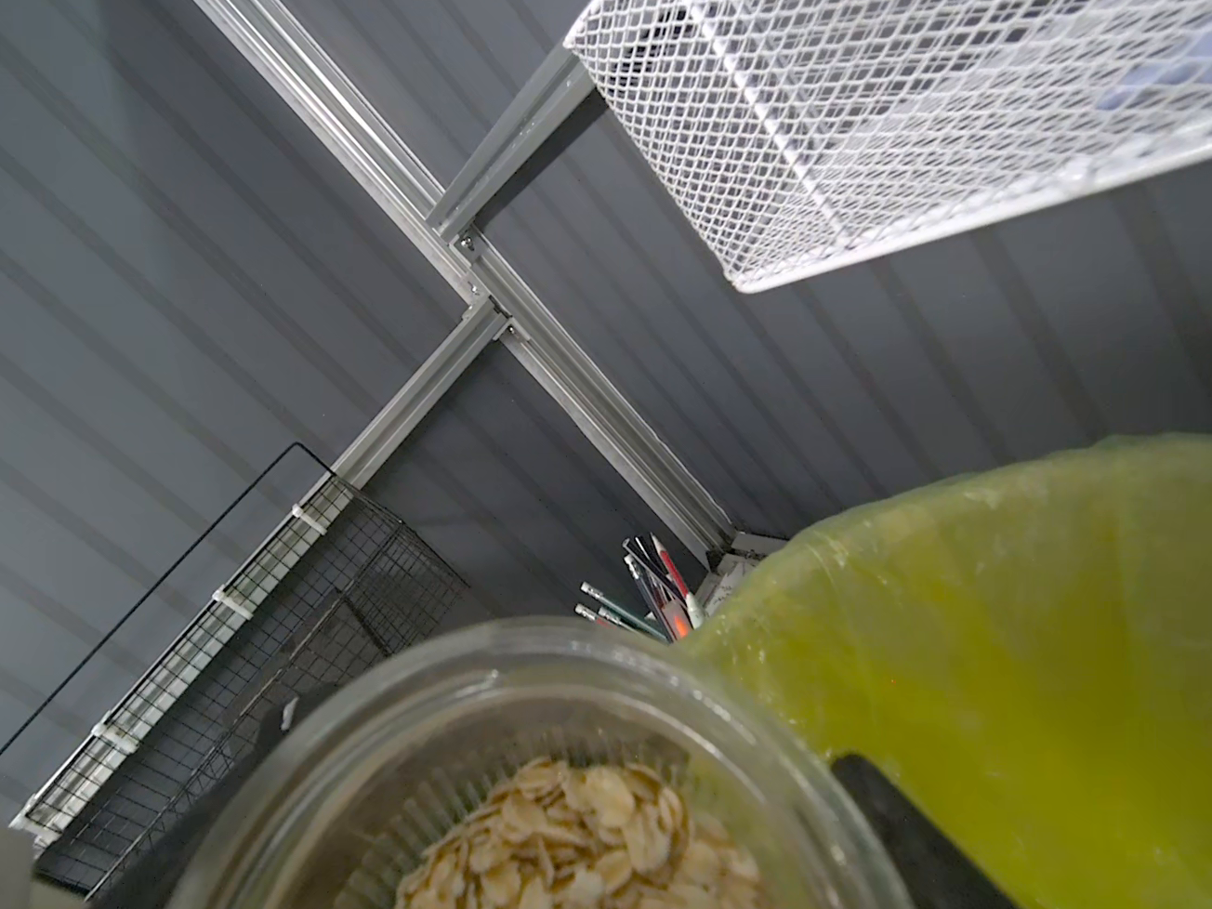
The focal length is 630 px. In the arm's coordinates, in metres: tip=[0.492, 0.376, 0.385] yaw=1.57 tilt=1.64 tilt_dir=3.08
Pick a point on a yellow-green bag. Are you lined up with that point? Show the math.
Yellow-green bag: at (1147, 660)
Spot straight below the gripper: (567, 792)
Error right in the picture ≈ 0.097 m
Error up in the picture ≈ 0.066 m
Picture right, in the arm's axes = (cos(yaw), sin(yaw)) = (cos(1.57), sin(1.57)) = (0.001, 1.000)
Picture up, in the arm's axes = (-sin(yaw), cos(yaw)) = (-1.000, 0.001)
Move = error right · picture right + error up · picture up = 0.097 · (0.001, 1.000) + 0.066 · (-1.000, 0.001) = (-0.066, 0.097) m
Goal = tip + move = (0.492, 0.376) + (-0.066, 0.097) = (0.426, 0.473) m
Distance to move = √((-0.066)² + 0.097²) = 0.117 m
Lined up (within 0.02 m)? 0.117 ≥ 0.02, so no
